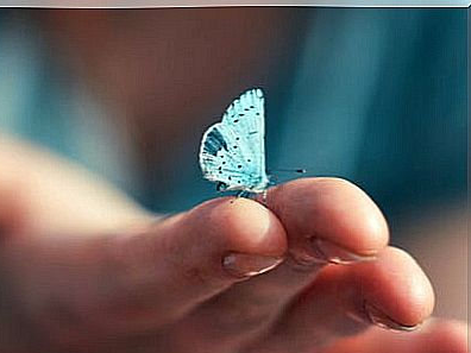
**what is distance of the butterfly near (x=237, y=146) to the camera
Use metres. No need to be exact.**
0.24 metres.

